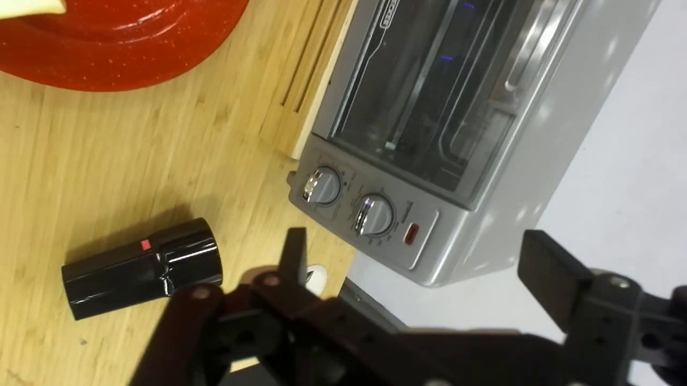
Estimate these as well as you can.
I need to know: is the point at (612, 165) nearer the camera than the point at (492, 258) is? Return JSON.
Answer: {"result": false}
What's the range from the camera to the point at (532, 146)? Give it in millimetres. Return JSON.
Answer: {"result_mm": 350}
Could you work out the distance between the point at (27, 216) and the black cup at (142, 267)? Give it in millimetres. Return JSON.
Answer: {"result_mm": 102}
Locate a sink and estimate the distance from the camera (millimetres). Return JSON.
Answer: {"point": null, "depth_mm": null}
